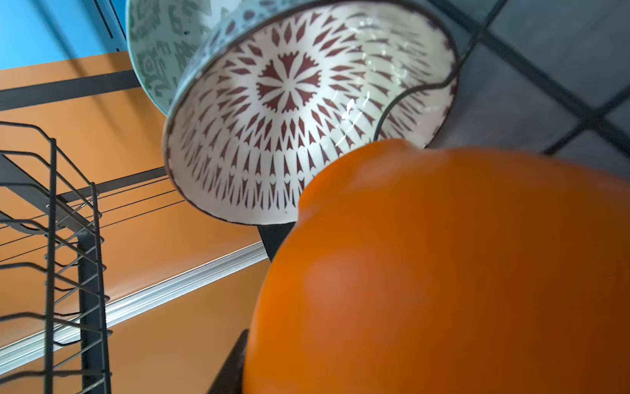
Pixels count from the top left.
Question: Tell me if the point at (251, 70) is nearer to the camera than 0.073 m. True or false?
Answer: false

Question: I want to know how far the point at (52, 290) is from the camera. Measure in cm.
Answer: approximately 11.8 cm

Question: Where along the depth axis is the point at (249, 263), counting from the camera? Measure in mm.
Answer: approximately 790 mm

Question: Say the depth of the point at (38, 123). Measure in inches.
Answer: approximately 10.2 in

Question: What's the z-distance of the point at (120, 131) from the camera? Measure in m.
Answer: approximately 0.311 m

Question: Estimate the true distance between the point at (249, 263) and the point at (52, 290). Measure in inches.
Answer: approximately 27.3 in

